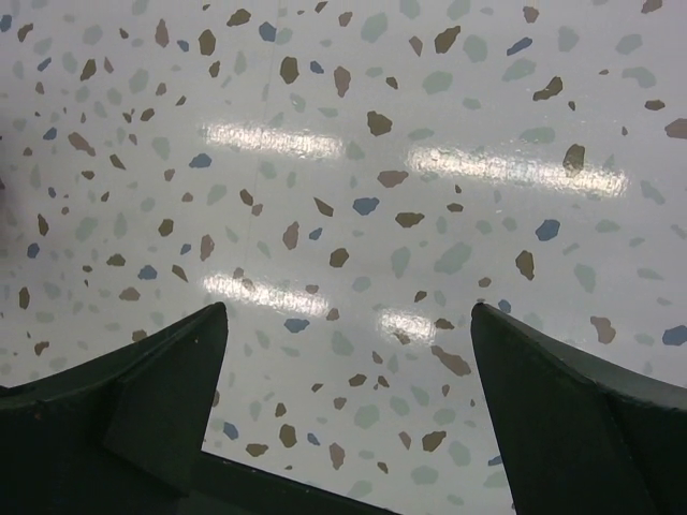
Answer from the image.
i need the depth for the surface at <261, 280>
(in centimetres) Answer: 32.0 cm
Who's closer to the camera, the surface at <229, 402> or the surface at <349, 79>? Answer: the surface at <349, 79>
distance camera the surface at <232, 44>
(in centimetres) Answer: 31.0 cm
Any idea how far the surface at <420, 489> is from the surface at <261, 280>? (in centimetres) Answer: 19.3 cm
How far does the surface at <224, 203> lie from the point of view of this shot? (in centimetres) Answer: 32.3 cm
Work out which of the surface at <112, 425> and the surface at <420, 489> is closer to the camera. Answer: the surface at <112, 425>
